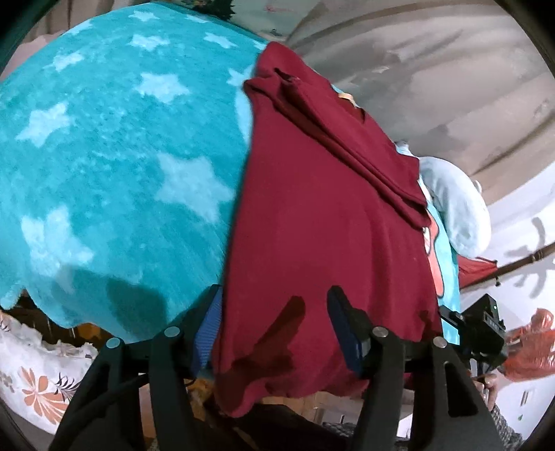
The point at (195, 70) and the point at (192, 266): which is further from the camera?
point at (195, 70)
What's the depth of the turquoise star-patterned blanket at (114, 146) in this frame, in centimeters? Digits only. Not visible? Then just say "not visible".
10.4
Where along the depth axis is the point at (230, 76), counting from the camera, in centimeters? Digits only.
19.4
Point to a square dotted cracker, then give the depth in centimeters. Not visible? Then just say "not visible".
not visible
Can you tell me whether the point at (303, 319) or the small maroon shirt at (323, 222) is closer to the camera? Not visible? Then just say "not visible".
point at (303, 319)
